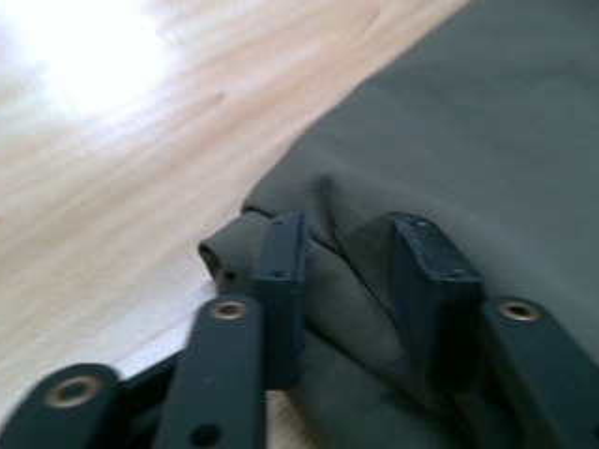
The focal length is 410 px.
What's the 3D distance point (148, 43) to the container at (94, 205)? I don't see any container in this image.
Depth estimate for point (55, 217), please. 0.14 meters, roughly.
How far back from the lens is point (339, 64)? Roughly 0.19 meters from the viewpoint.
